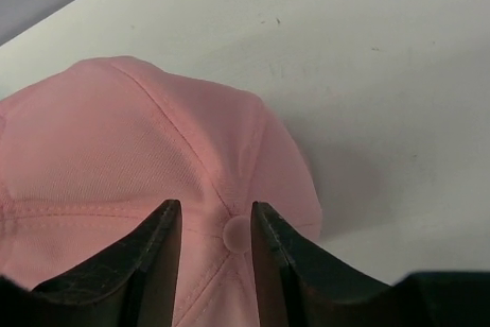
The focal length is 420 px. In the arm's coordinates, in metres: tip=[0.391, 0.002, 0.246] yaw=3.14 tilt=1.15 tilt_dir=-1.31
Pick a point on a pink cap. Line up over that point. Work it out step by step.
Pink cap: pixel (114, 136)
Where the gripper would land: (211, 203)
Error right in the picture ≈ -0.036 m
Error up in the picture ≈ 0.026 m
Picture right, in the arm's axes = (cos(yaw), sin(yaw)) = (cos(3.14), sin(3.14)) = (-1.000, 0.002)
Picture up, in the arm's axes = (-sin(yaw), cos(yaw)) = (-0.002, -1.000)
Move = error right · picture right + error up · picture up = -0.036 · (-1.000, 0.002) + 0.026 · (-0.002, -1.000) = (0.036, -0.026) m
New position = tip + move = (0.391, 0.002) + (0.036, -0.026) = (0.427, -0.024) m
Distance to move = √(0.036² + (-0.026)²) = 0.044 m
Lined up before the move (within 0.02 m)? 0.044 ≥ 0.02, so no
